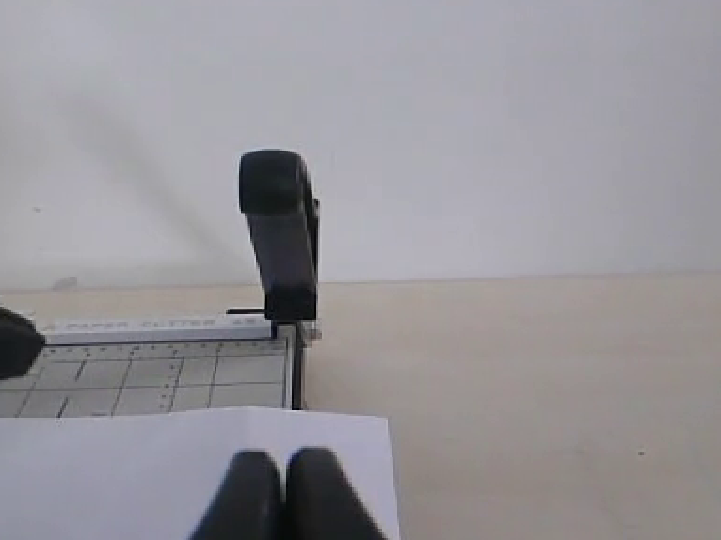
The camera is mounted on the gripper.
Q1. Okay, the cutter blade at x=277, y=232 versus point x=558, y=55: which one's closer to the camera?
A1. The cutter blade at x=277, y=232.

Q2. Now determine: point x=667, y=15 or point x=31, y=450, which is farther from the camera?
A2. Point x=667, y=15.

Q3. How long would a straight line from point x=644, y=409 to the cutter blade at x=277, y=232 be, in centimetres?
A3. 34 centimeters.

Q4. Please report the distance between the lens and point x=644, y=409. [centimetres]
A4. 54 centimeters.

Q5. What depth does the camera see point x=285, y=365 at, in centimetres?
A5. 52 centimeters.

